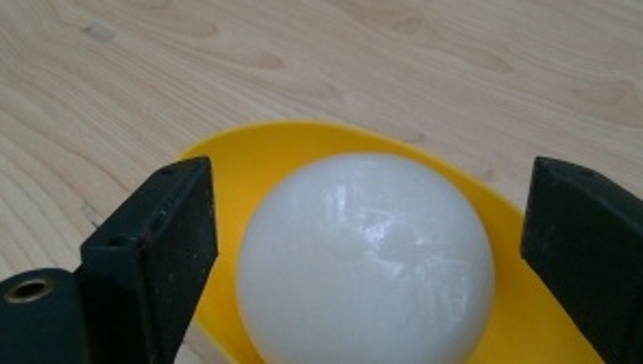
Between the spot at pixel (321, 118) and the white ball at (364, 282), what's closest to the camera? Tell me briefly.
The white ball at (364, 282) is in front.
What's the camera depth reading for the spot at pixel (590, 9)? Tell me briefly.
Roughly 23.6 centimeters from the viewpoint.
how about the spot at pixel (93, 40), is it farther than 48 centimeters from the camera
no
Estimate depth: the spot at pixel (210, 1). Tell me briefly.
Close to 27.9 centimeters.
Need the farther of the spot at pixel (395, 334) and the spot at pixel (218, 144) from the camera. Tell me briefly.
The spot at pixel (218, 144) is more distant.
